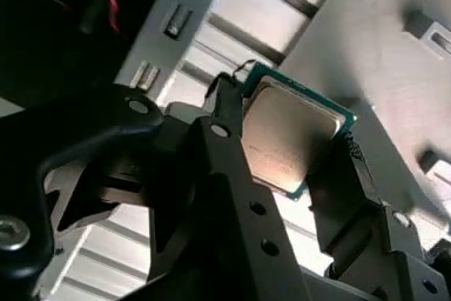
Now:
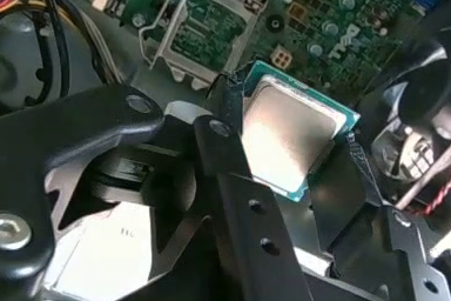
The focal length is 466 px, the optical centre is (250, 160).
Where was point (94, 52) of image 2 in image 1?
out of view
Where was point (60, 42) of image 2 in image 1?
out of view
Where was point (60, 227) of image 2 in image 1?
on the gripper
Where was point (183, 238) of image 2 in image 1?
on the gripper
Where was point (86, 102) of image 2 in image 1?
on the gripper
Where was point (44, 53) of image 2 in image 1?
out of view
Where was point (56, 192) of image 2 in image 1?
on the gripper
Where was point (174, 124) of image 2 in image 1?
on the gripper
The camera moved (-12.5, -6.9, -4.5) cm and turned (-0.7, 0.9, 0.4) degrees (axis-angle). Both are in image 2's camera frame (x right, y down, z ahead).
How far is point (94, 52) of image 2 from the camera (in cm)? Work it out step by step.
Same point in image 1: out of view, so can't triangulate
Depth: about 28.9 cm
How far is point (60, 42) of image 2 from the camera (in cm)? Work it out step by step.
Same point in image 1: out of view, so can't triangulate
Depth: about 28.6 cm
